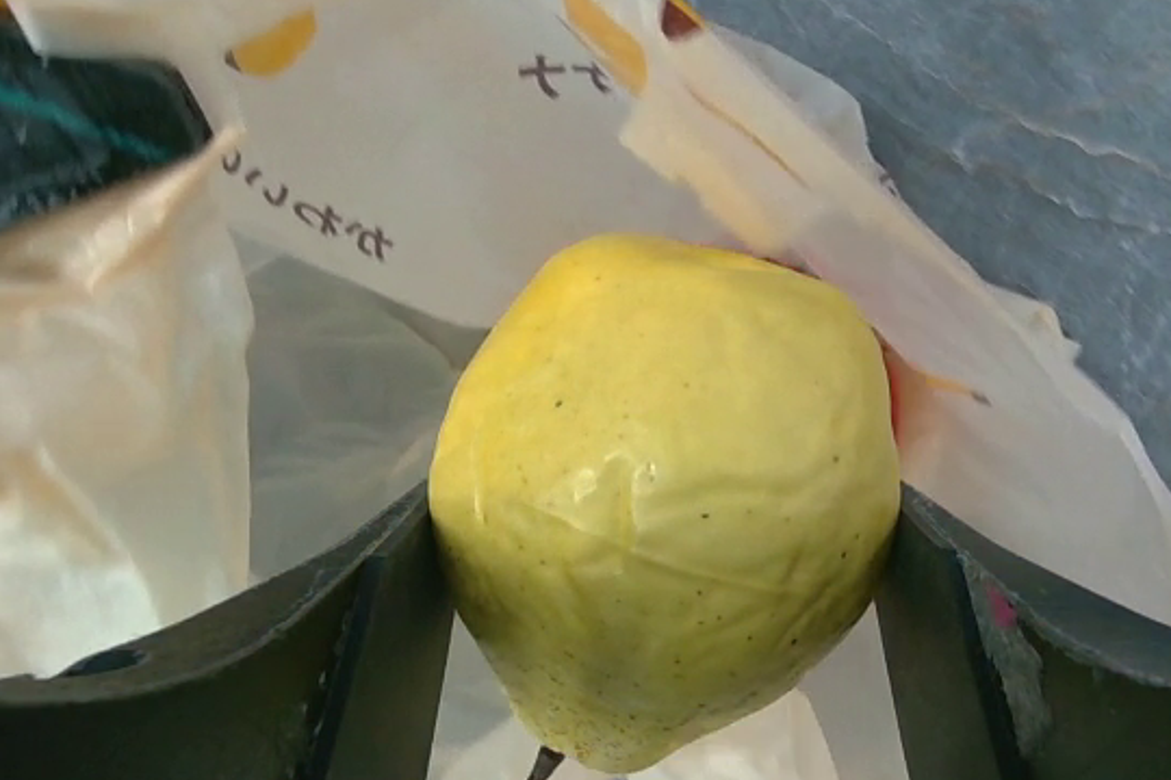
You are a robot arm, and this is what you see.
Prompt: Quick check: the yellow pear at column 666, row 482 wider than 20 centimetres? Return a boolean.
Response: False

